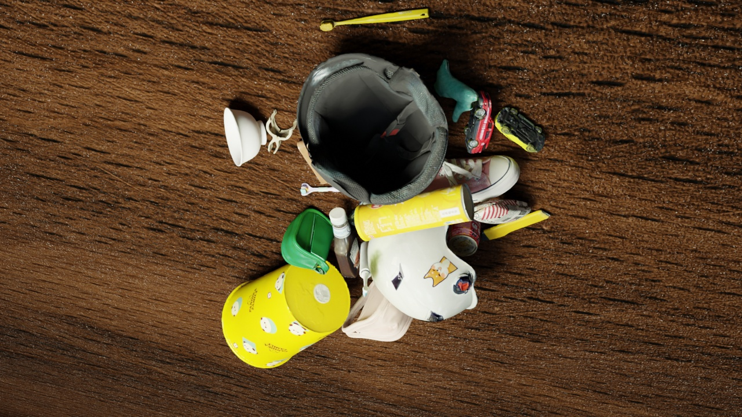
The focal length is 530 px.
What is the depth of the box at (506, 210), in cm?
104.8
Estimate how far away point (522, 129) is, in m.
0.951
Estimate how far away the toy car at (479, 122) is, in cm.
96.7
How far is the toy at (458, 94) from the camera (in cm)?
93.8
